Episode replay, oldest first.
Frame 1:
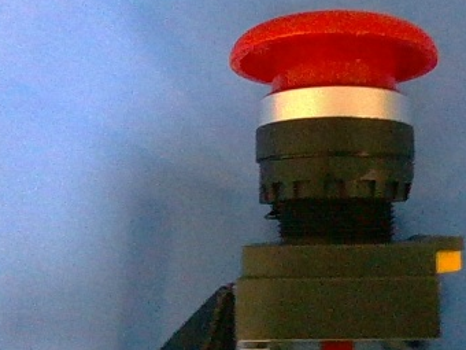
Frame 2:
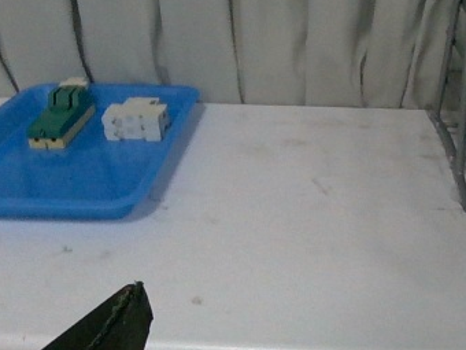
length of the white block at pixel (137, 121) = 8.7cm.
